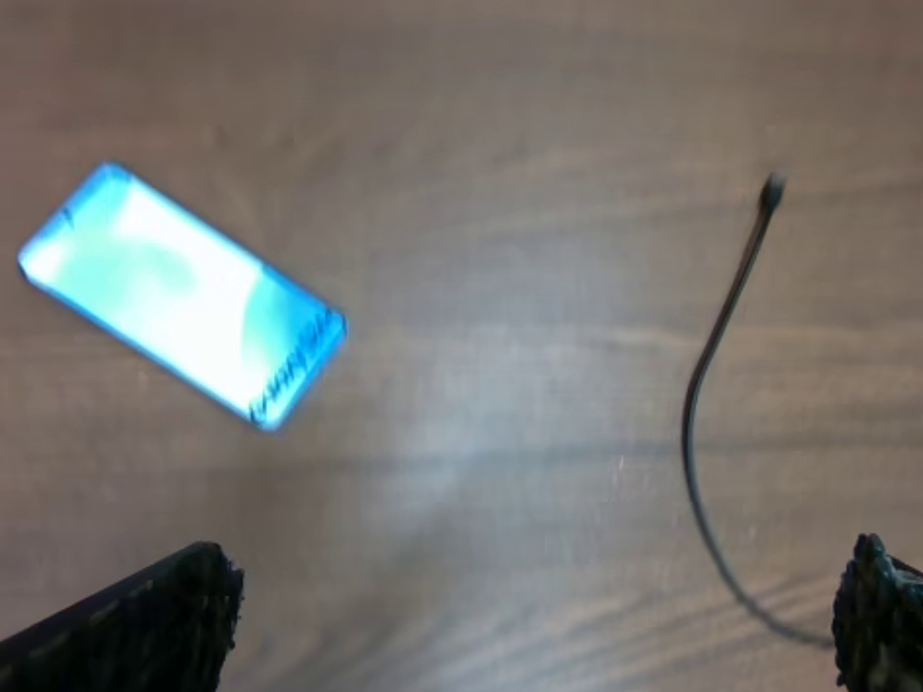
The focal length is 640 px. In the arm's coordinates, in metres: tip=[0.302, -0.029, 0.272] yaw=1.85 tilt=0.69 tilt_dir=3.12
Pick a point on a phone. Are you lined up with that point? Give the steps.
Phone: at (124, 255)
Going straight down, the gripper lands at: (426, 503)
Gap right in the image ≈ -0.167 m
Gap up in the image ≈ 0.129 m
Image right, in the arm's axes = (cos(yaw), sin(yaw)) = (cos(1.85), sin(1.85)) = (-0.276, 0.961)
Image up, in the arm's axes = (-sin(yaw), cos(yaw)) = (-0.961, -0.276)
Move = gap right · image right + gap up · image up = -0.167 · (-0.276, 0.961) + 0.129 · (-0.961, -0.276) = (-0.078, -0.196) m
Target = tip + move = (0.302, -0.029) + (-0.078, -0.196) = (0.224, -0.225) m
Length of the move = √((-0.078)² + (-0.196)²) = 0.211 m
Lined up (within 0.02 m)? 0.211 ≥ 0.02, so no
